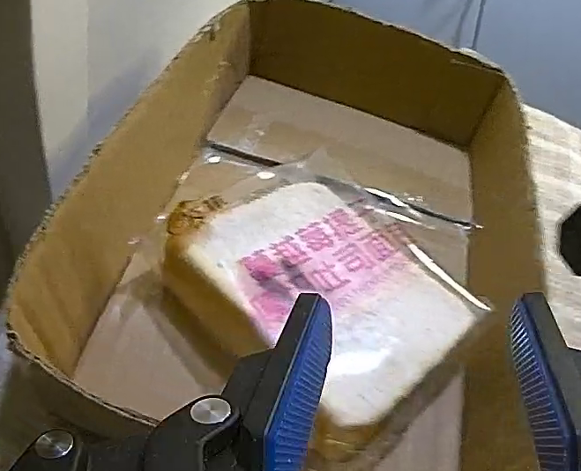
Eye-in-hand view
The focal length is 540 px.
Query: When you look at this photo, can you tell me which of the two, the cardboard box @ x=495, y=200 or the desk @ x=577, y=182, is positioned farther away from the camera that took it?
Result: The desk
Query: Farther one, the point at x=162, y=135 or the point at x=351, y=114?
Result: The point at x=351, y=114
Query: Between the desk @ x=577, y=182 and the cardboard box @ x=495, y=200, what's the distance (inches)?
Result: Around 4.9 inches
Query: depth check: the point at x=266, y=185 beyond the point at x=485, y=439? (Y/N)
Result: Y
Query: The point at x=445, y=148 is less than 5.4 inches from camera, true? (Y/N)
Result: N
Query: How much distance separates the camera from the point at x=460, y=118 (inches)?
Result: Around 12.7 inches
